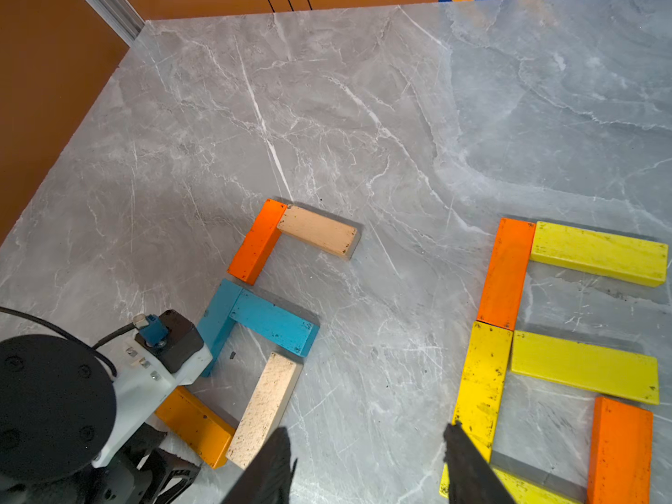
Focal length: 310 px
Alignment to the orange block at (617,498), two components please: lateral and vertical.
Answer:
Right by 15 centimeters, then down by 12 centimeters.
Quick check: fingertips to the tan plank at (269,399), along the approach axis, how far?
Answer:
13 centimeters.
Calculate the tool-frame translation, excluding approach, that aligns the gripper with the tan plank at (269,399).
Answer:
Left by 9 centimeters, then down by 13 centimeters.
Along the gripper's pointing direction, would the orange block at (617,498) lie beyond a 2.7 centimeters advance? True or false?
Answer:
True.
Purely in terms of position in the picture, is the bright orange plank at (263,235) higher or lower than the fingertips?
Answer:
Higher.
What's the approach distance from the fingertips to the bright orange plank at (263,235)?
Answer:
25 centimeters.
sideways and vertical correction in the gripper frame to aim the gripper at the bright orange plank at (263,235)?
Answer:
Left by 12 centimeters, then down by 3 centimeters.
